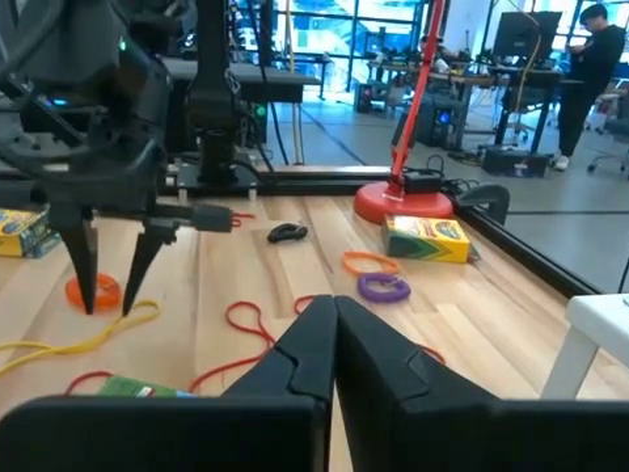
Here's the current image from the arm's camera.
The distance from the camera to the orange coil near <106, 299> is 38.2 cm.
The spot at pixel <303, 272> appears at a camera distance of 46.9 cm.
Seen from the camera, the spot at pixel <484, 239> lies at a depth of 59.4 cm.
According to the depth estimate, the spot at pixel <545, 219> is 311.1 cm from the camera.
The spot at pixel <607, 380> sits 34.5 cm from the camera.
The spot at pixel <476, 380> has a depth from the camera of 33.4 cm.
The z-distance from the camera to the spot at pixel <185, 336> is 35.4 cm.
